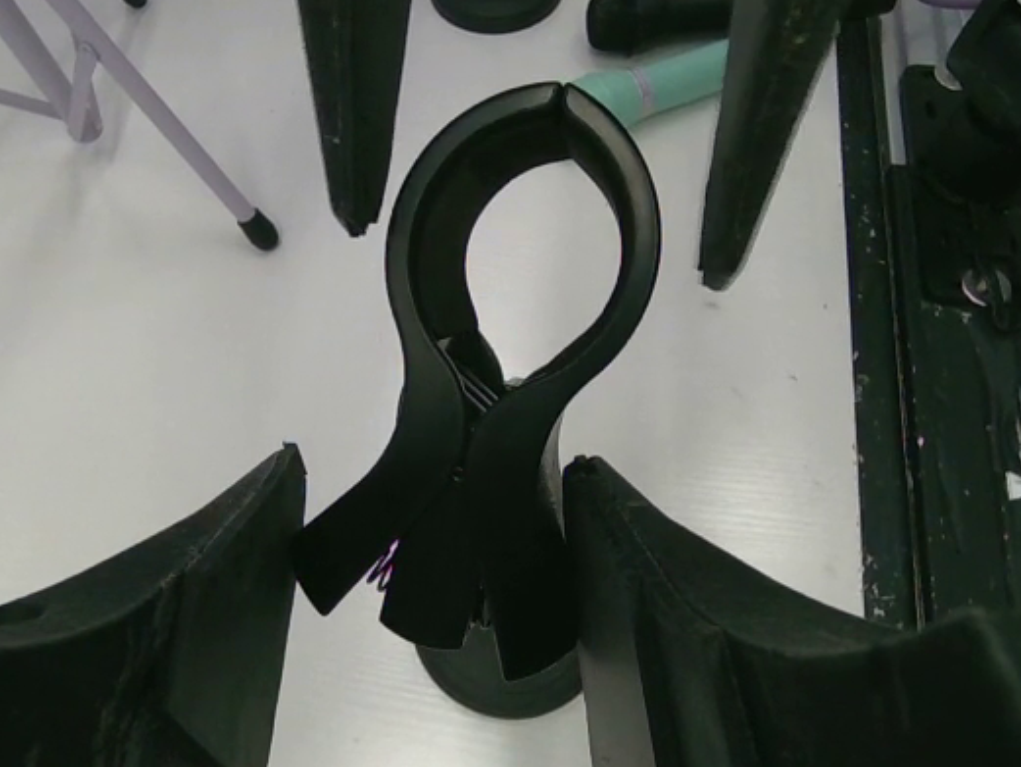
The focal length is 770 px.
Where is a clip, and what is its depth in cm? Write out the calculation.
Location: (455, 503)
Endpoints: (418, 645), (584, 94)
Span in pixels = √((584 − 418)² + (645 − 94)²) = 575 px
Physical span ≈ 9.9 cm
Depth = focal length × physical span / span in pixels = 770 × 9.9 / 575 = 13.3 cm
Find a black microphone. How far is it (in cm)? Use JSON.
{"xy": [633, 18], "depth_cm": 55.3}
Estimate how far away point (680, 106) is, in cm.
55.7
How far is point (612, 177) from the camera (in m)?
0.118
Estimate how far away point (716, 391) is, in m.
0.468
